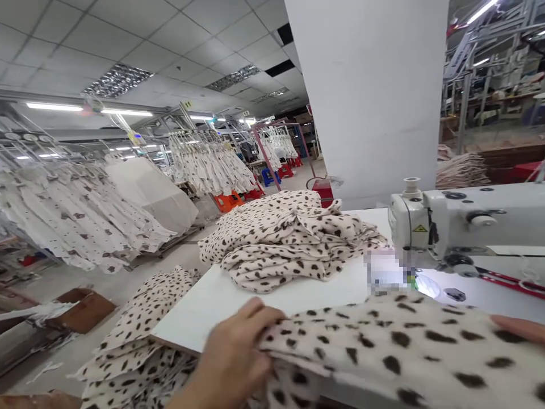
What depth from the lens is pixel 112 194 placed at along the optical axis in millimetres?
1371

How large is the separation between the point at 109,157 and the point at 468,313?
3.84 metres

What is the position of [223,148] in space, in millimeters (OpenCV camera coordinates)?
(-662, -1002, 2416)

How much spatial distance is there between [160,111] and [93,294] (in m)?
2.79

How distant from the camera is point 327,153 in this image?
1015mm

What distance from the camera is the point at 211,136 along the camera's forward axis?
2.34 metres

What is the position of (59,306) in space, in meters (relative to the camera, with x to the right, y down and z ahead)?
(-1.767, 1.121, 1.476)

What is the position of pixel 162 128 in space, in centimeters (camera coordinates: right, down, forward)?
(-195.4, -178.0, 319.3)

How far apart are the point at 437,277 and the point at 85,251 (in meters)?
1.88

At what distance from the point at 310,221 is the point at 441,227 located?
21.9cm

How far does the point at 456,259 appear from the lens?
213 millimetres

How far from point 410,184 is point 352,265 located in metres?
0.26

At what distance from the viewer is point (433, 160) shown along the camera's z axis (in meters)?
0.96

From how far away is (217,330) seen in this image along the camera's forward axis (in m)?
0.20

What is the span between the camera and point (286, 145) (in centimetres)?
468.2

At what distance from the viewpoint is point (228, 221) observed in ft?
1.88

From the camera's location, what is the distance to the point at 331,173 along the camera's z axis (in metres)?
1.09
